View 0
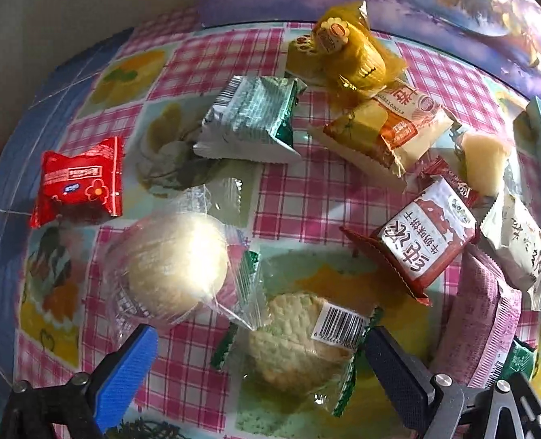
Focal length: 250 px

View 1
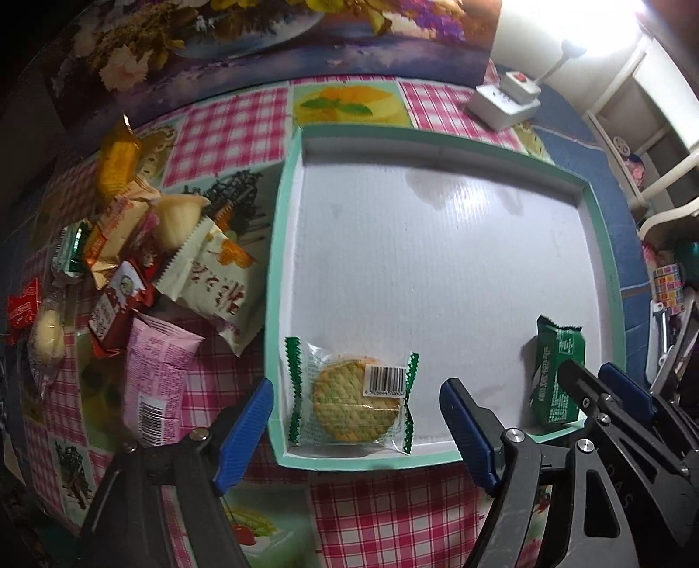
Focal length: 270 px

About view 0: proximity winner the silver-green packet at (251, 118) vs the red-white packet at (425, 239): The red-white packet.
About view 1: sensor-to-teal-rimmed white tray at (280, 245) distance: 158 millimetres.
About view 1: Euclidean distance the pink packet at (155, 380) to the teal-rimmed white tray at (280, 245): 122 millimetres.
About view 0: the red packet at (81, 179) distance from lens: 142 millimetres.
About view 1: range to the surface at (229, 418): 81 millimetres.
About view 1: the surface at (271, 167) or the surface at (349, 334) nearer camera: The surface at (349, 334).
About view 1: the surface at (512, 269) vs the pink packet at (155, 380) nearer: The pink packet at (155, 380).
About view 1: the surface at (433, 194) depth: 200 millimetres.
